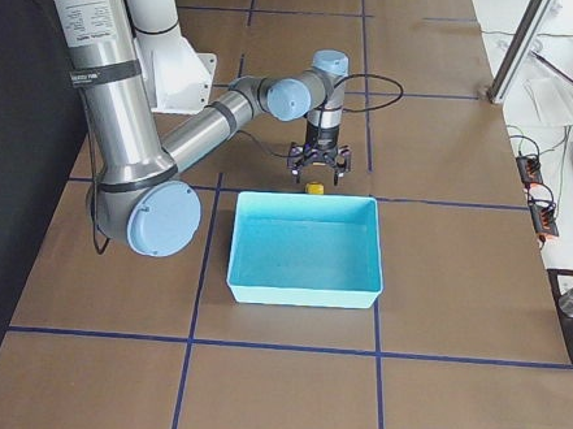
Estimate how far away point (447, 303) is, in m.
1.074
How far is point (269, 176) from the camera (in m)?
1.279
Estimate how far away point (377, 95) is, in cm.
146.0
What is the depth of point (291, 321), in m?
1.047
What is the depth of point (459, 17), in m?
1.693
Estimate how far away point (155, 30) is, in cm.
127.3
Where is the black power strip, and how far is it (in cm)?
(545, 225), 127.7 cm
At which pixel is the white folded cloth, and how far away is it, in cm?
(547, 100), 158.9 cm
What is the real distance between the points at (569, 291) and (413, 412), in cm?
47.8
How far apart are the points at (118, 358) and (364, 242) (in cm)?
60.7
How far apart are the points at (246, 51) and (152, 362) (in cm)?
102.7
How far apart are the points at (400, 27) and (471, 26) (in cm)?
24.0
